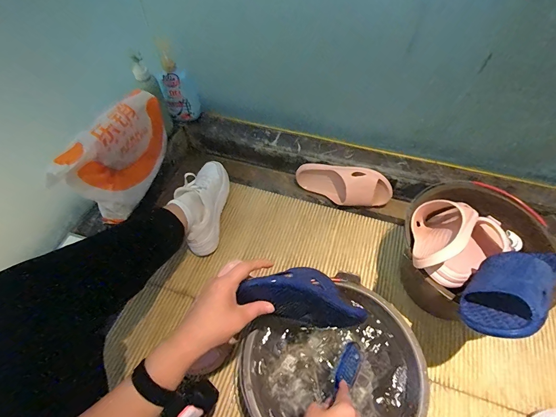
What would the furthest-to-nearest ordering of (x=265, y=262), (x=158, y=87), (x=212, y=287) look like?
(x=158, y=87) > (x=265, y=262) > (x=212, y=287)

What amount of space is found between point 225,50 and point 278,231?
49.9 centimetres

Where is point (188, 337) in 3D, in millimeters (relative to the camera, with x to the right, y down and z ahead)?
(-106, 153, 367)

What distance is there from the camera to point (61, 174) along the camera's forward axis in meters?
0.580

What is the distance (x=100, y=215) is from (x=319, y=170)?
0.558m

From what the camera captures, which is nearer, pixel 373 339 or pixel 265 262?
pixel 265 262

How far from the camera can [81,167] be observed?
599 mm

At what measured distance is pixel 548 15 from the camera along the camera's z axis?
515 millimetres

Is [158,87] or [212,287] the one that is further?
[158,87]

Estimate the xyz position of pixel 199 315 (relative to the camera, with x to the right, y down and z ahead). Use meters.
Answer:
(-0.095, 0.131, 0.378)

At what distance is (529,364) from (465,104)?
1.832 feet

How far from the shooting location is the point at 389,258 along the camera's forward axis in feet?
2.498

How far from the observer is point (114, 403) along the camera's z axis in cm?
35.0

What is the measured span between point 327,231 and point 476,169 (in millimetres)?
405

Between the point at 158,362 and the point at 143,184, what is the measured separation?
499mm

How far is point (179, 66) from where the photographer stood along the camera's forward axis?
0.798 meters

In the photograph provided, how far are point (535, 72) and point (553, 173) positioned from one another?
10.85 inches

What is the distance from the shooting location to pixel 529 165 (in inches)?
28.97

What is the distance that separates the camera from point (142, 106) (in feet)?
2.199

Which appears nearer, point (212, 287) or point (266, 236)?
point (212, 287)

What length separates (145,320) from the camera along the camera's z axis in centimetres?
69.9

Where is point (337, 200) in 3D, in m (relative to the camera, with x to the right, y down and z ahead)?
(0.161, -0.022, 0.836)

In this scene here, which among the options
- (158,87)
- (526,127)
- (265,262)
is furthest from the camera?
(158,87)
